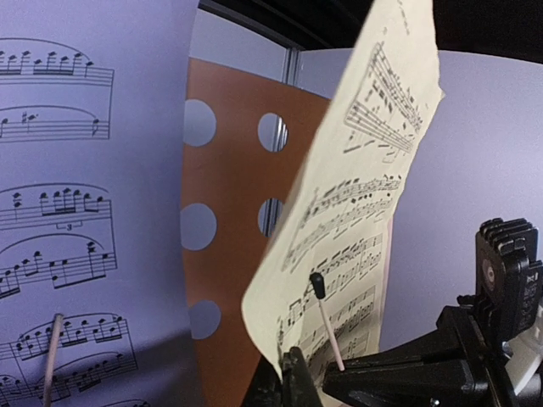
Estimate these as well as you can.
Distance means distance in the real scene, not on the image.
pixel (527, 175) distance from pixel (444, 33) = 103.1 in
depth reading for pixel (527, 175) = 16.3 in
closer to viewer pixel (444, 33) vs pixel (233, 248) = pixel (233, 248)
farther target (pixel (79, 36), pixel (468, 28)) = pixel (468, 28)
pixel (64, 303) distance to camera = 3.0 in
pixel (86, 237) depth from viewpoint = 3.3 in
